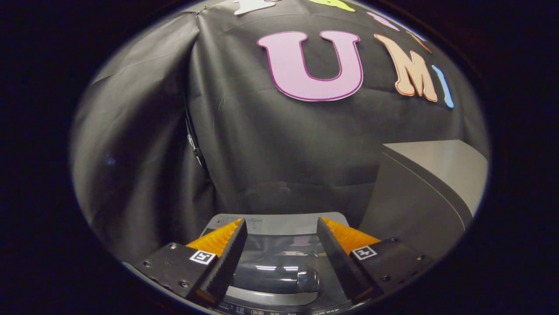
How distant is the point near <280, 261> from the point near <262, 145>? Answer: 13.5 inches
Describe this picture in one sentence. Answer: A fisheye view from a gripper with two orange-and-black fingers, facing a black cloth backdrop with colourful cut-out letters on it and a grey box-like object to the right.
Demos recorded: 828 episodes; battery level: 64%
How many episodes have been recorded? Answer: 828 episodes
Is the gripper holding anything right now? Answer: No, its fingers are open with nothing gripped between them.
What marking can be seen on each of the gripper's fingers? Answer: A small black-and-white square tag
